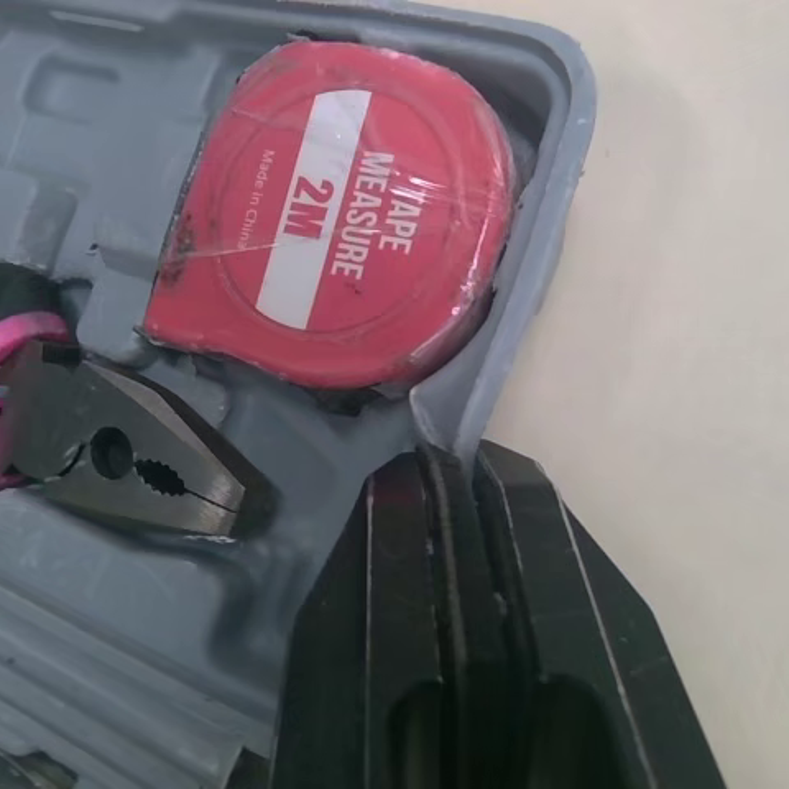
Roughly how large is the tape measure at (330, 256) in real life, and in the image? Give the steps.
Real size ≈ 5.3 cm
Edges: (294, 381), (392, 50)
Size in pixels = √((392 - 294)² + (381 - 50)²) = 345 px
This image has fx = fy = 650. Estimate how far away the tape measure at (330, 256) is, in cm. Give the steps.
Distance = focal length × real size / size in pixels = 650 × 5.3 / 345 = 10.0 cm
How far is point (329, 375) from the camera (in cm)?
9.6
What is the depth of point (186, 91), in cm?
12.7
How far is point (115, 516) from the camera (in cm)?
10.9
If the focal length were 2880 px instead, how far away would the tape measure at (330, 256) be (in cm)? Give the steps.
Distance = focal length × real size / size in pixels = 2880 × 5.3 / 345 = 44.2 cm
